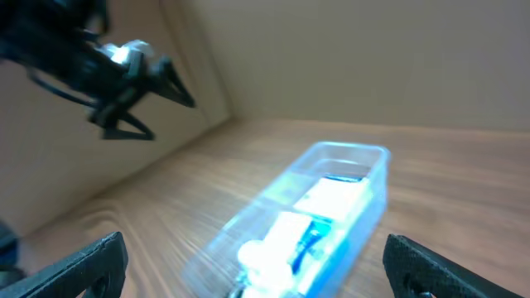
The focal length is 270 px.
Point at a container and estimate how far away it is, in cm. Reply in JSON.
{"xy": [266, 263], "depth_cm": 25.4}
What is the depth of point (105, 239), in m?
0.083
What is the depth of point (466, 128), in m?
0.554
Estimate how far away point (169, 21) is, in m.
0.930
